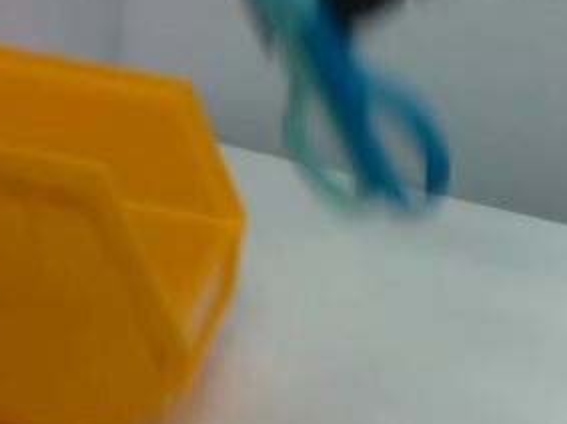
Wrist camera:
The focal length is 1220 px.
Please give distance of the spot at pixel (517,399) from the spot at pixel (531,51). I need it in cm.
38.5 cm
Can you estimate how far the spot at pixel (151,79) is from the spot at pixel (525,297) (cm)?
26.3 cm
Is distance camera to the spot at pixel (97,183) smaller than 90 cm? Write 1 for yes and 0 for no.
1
